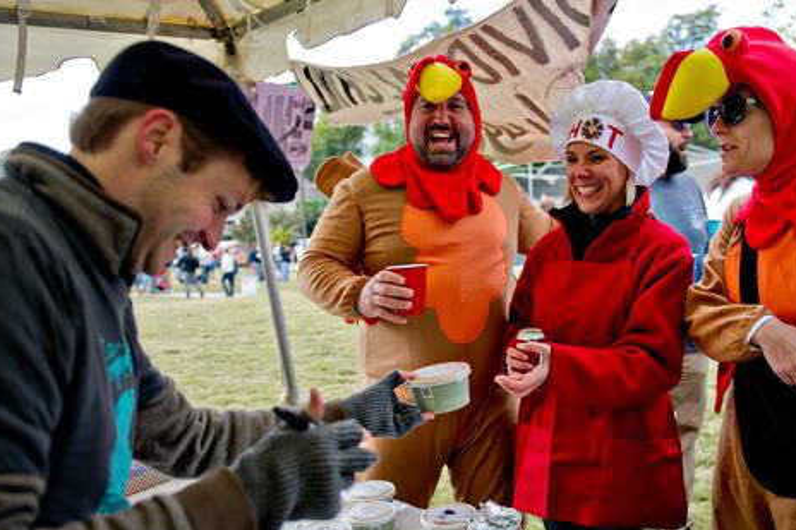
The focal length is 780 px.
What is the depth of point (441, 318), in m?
2.032
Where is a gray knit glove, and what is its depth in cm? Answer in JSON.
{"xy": [301, 472], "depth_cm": 99.1}
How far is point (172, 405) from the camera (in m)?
1.260
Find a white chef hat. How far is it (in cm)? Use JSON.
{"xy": [613, 127], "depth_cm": 179.7}
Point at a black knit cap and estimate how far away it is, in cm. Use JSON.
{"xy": [199, 105], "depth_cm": 95.0}
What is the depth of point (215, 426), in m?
1.332
